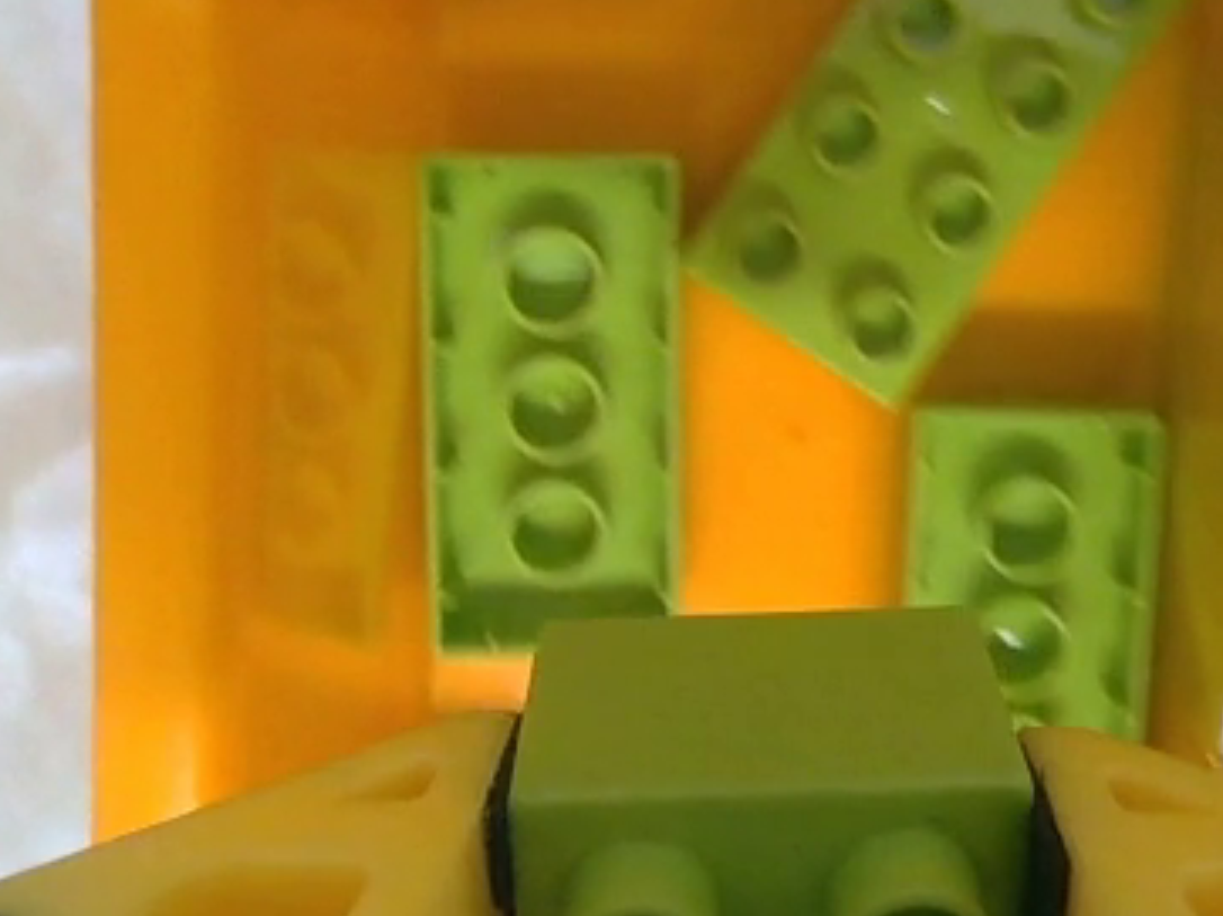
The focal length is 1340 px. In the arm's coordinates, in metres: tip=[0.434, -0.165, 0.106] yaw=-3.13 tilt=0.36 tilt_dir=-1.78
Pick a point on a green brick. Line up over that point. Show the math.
Green brick: pixel (768, 809)
Going straight down, the gripper lands at: (776, 790)
Error right in the picture ≈ -0.002 m
Error up in the picture ≈ 0.007 m
Picture right, in the arm's axes = (cos(yaw), sin(yaw)) = (cos(-3.13), sin(-3.13)) = (-1.000, -0.012)
Picture up, in the arm's axes = (-sin(yaw), cos(yaw)) = (0.012, -1.000)
Move = error right × picture right + error up × picture up = -0.002 × (-1.000, -0.012) + 0.007 × (0.012, -1.000) = (0.002, -0.007) m
Goal = tip + move = (0.434, -0.165) + (0.002, -0.007) = (0.436, -0.172) m
Distance to move = √(0.002² + (-0.007)²) = 0.007 m
Already lined up (within 0.02 m)? 0.007 < 0.02, so yes
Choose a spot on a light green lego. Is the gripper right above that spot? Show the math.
Light green lego: pixel (552, 251)
Going straight down, the gripper lands at: (776, 790)
Error right in the picture ≈ -0.022 m
Error up in the picture ≈ 0.033 m
Picture right, in the arm's axes = (cos(yaw), sin(yaw)) = (cos(-3.13), sin(-3.13)) = (-1.000, -0.012)
Picture up, in the arm's axes = (-sin(yaw), cos(yaw)) = (0.012, -1.000)
Move = error right × picture right + error up × picture up = -0.022 × (-1.000, -0.012) + 0.033 × (0.012, -1.000) = (0.022, -0.033) m
Goal = tip + move = (0.434, -0.165) + (0.022, -0.033) = (0.456, -0.198) m
Distance to move = √(0.022² + (-0.033)²) = 0.040 m
Lined up (within 0.02 m)? 0.040 ≥ 0.02, so no
